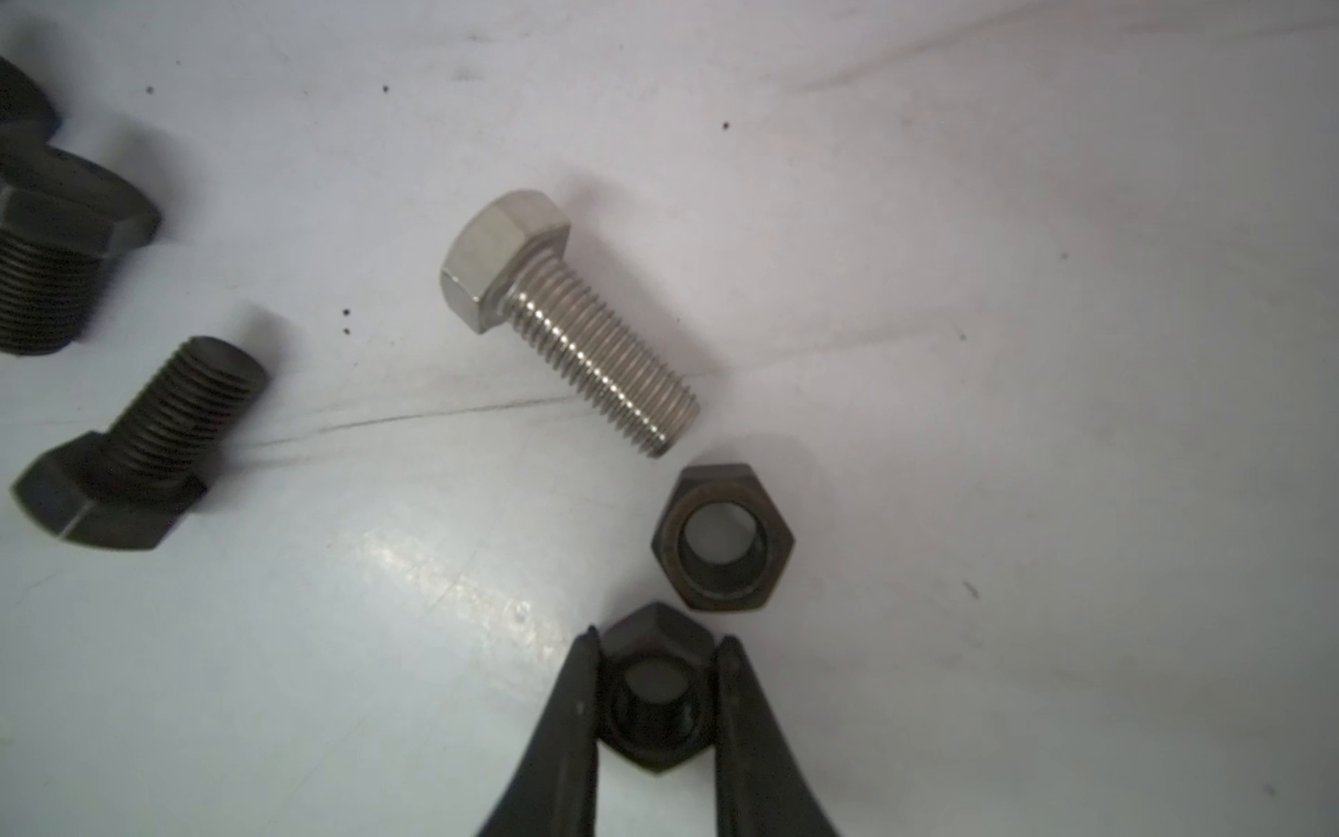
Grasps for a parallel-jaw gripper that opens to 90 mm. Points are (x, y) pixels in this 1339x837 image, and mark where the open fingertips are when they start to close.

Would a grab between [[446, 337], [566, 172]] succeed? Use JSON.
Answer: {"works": true}

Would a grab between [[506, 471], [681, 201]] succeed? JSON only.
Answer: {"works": true}

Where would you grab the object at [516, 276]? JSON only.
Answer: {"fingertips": [[537, 428], [649, 250]]}

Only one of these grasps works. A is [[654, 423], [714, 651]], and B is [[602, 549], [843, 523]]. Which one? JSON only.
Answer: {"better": "B", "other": "blocked"}

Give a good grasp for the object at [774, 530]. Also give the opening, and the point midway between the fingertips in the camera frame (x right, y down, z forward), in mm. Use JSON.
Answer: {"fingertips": [[605, 543], [838, 511]], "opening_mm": 47, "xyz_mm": [14, 25, 94]}

